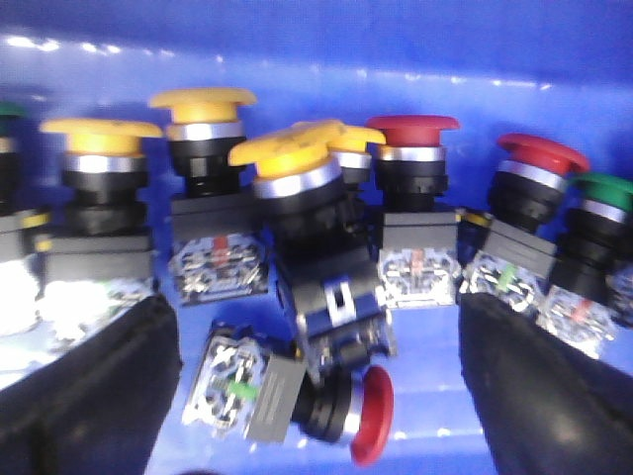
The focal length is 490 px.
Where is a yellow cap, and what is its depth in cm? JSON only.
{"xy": [196, 104], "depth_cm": 16.6}
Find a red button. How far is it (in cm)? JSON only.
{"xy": [406, 131], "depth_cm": 18.9}
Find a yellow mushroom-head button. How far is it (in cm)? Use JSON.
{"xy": [89, 136], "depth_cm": 15.9}
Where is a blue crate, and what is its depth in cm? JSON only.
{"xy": [535, 66], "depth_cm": 22.2}
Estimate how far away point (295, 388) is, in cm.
17.9
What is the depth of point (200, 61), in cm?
18.7
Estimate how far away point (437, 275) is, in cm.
19.4
